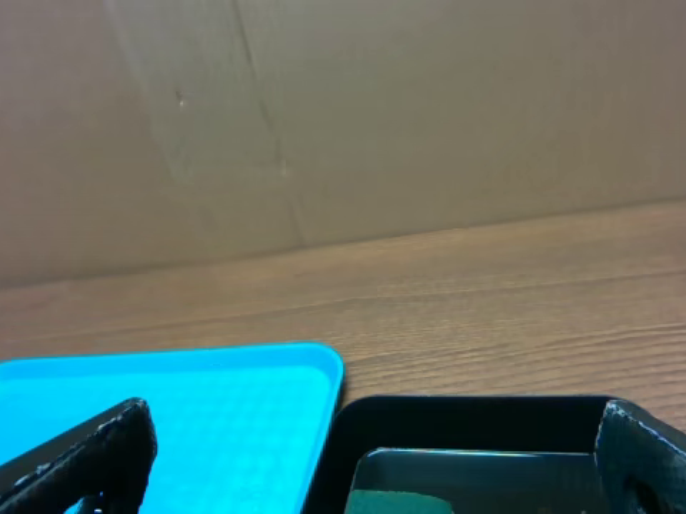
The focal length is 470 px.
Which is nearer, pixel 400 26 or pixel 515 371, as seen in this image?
pixel 515 371

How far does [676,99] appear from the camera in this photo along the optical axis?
1.674ft

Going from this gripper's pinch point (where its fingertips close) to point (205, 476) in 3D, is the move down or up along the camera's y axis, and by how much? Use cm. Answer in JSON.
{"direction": "down", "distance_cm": 12.0}

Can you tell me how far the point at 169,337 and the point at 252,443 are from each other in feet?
0.710

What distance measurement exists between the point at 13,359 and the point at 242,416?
343 mm

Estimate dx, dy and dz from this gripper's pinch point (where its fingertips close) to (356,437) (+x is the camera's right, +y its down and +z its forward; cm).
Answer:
(0.3, 8.5, 21.2)

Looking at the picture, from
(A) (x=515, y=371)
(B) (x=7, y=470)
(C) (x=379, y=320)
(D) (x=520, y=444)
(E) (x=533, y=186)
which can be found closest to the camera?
(B) (x=7, y=470)

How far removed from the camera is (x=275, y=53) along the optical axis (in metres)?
0.547

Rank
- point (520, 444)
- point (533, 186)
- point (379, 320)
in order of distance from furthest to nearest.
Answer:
point (533, 186), point (379, 320), point (520, 444)

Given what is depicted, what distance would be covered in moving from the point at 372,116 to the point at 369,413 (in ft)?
1.248

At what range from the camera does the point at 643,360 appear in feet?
1.096

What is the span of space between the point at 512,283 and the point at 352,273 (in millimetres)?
190

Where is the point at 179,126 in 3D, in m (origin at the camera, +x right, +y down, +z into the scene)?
(-0.208, -0.167, 0.605)

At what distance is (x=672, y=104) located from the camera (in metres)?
0.513

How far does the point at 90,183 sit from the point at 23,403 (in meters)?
0.318

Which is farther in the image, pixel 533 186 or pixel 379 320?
pixel 533 186

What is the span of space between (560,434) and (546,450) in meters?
0.014

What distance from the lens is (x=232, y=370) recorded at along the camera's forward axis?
0.439 metres

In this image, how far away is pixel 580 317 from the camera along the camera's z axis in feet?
1.307

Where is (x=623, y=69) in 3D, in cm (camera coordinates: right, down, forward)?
(32.0, -21.4, 50.3)

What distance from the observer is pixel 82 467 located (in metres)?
0.076

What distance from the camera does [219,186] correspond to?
25.10 inches

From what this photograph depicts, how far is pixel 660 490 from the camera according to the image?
0.235ft

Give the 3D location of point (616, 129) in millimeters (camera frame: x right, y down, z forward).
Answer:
(330, -154, 535)

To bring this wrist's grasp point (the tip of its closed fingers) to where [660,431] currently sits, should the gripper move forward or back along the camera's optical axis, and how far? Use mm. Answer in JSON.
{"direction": "back", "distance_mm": 22}

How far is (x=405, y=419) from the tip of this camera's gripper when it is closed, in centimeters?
22.4
